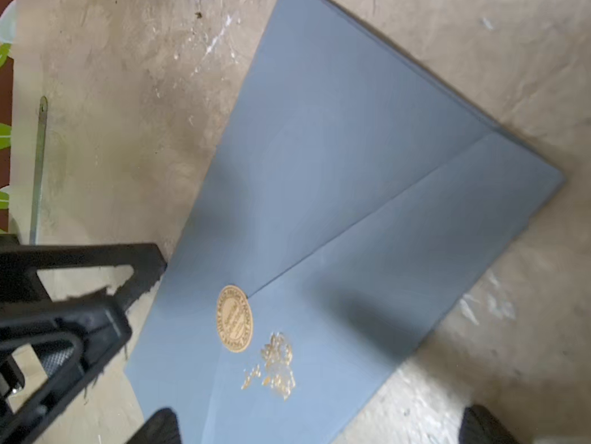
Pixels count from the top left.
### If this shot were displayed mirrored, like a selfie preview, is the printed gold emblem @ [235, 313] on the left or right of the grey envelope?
right

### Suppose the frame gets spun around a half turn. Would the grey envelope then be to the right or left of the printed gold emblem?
left

